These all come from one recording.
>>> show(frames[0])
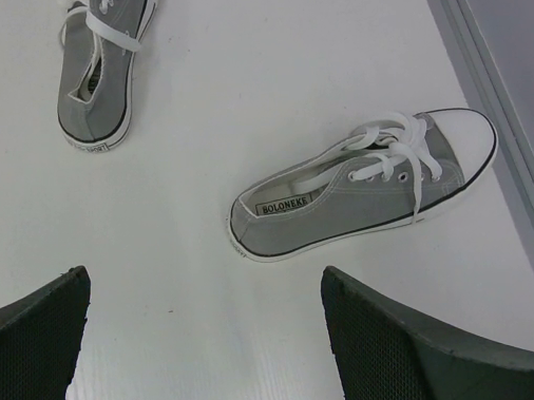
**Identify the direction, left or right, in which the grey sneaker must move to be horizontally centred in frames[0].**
left

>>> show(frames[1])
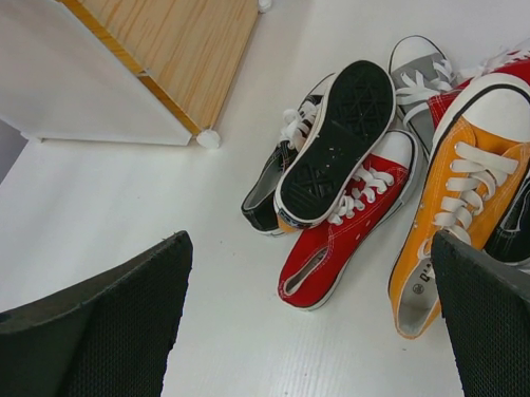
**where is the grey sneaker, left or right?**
right

